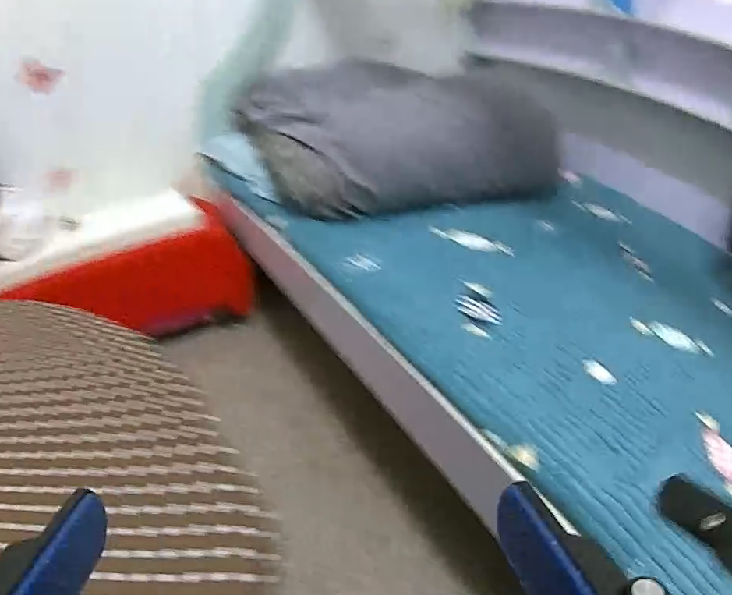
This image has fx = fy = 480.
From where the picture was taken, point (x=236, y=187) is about 138.6 cm away.
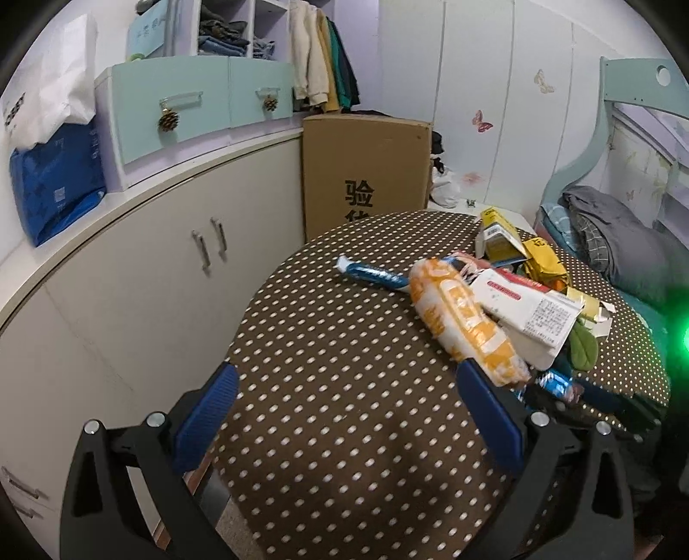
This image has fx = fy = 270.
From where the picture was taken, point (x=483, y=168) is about 129.8 cm away.
